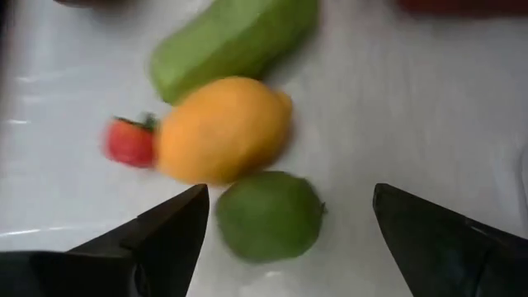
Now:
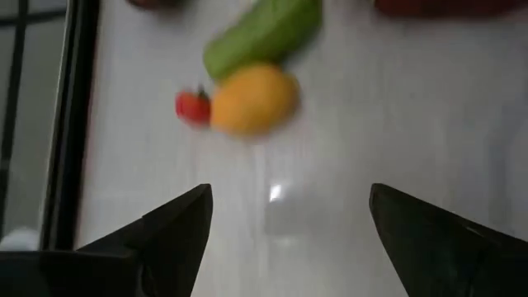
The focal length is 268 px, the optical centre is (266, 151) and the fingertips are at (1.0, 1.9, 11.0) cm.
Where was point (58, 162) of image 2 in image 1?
out of view
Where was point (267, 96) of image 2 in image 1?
[245, 119]
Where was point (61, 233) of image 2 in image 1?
out of view
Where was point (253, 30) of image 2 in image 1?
[225, 24]
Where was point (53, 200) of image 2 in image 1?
out of view
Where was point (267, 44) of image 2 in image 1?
[247, 44]
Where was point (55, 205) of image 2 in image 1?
out of view
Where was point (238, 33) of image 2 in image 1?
[203, 28]
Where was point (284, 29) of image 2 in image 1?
[269, 25]
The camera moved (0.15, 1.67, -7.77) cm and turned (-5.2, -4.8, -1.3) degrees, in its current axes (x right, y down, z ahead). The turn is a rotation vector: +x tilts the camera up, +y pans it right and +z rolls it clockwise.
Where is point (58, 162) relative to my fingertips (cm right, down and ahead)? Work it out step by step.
Same point in image 1: out of view, so can't triangulate
Estimated depth ~ 26.6 cm
Right of the camera ~ -21.0 cm
Down from the camera ~ 1.1 cm
From the fingertips = (right, down, depth) - fingertips = (-21.0, 1.1, 26.6) - (1.0, 1.9, 11.0) = (-22.0, -0.8, 15.6) cm
If I closed now, would that point be between the fingertips? no
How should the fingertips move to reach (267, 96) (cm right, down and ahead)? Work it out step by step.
Same point in image 1: (245, 119)
Lens distortion: small
Without the rotation = (245, 119) rotated by (5.2, 4.8, 1.3) degrees = (268, 94)
Disparity in y = 94 - 96 = -2 px, too small to triangulate
Estimated depth ~ 20.0 cm
Right of the camera = (x - centre x) * depth / focal length = (267 - 266) * 20.0 / 268 = 0.1 cm
Down from the camera = (y - centre y) * depth / focal length = (96 - 151) * 20.0 / 268 = -4.1 cm
From the fingertips = (right, down, depth) - fingertips = (0.1, -4.1, 20.0) - (1.0, 1.9, 11.0) = (-0.9, -6.0, 9.0) cm
If I closed now, would that point be between the fingertips? no
